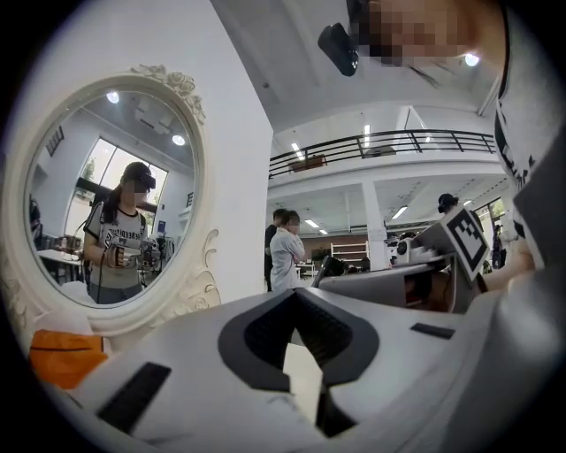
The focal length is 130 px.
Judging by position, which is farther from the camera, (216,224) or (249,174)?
(249,174)

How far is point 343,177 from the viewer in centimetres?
188.6

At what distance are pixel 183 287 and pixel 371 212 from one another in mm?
2206

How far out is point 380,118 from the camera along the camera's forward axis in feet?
5.82

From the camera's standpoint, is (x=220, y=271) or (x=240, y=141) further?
(x=240, y=141)

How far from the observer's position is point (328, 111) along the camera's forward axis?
171.0 centimetres

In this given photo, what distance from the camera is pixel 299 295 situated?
96mm

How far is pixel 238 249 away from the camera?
495 millimetres

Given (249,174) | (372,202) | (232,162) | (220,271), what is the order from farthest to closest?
1. (372,202)
2. (249,174)
3. (232,162)
4. (220,271)

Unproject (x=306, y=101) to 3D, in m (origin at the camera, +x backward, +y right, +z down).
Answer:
(-1.577, 0.260, -1.874)

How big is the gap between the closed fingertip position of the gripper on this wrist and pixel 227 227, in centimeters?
41.5

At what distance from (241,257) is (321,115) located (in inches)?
95.34

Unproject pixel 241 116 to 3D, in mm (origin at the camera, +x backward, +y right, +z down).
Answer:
(-541, -238, -548)

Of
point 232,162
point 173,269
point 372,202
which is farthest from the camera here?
point 372,202

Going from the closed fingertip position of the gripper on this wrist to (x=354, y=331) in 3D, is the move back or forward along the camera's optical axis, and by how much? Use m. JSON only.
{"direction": "back", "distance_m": 0.054}

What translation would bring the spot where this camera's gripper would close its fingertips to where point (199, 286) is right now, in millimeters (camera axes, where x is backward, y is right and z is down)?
(-198, -256, 116)

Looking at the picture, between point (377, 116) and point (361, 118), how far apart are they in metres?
0.31

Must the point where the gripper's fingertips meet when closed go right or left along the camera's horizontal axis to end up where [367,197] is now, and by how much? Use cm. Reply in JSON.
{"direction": "right", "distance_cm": 119.0}

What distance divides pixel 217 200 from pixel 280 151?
273.7 centimetres

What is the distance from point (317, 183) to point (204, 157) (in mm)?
1824

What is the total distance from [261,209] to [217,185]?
28.7 centimetres

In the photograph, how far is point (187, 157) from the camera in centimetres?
31.3

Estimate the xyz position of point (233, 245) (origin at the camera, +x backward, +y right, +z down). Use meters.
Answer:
(-0.474, -0.207, 0.077)

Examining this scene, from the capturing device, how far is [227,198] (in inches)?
18.22

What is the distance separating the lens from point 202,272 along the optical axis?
32.0 cm

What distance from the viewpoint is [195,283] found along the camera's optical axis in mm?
299
